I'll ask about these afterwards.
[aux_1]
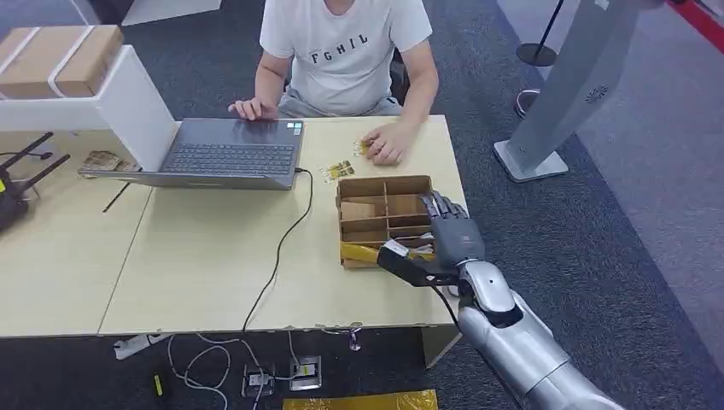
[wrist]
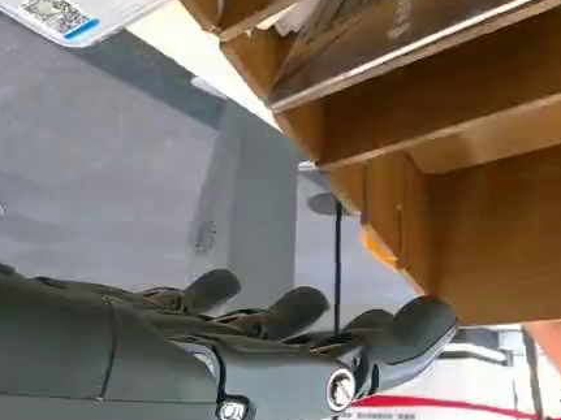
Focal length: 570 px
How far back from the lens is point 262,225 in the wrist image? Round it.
140 centimetres
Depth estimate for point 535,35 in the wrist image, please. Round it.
14 centimetres
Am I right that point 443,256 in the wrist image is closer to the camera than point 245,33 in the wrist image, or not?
no
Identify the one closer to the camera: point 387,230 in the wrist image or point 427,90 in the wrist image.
point 427,90 in the wrist image
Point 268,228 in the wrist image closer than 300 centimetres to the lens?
yes
